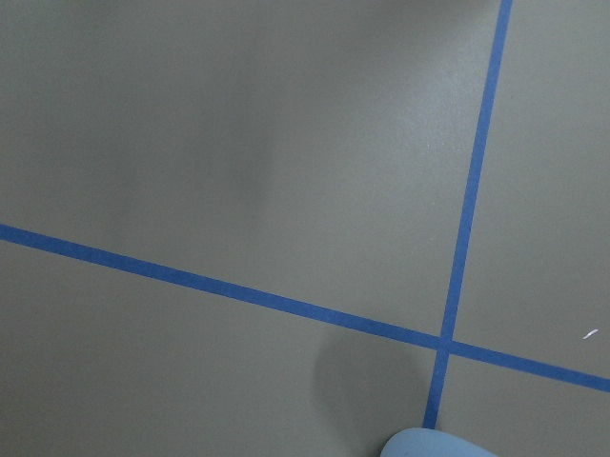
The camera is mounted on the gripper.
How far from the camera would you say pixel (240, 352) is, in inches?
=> 12.2 in
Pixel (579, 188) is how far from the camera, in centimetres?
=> 36.9 cm
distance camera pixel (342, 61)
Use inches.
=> 13.8 in
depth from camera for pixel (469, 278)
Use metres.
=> 0.344 m
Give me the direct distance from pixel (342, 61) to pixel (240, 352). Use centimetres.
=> 23.5 cm
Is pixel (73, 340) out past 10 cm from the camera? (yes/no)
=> yes
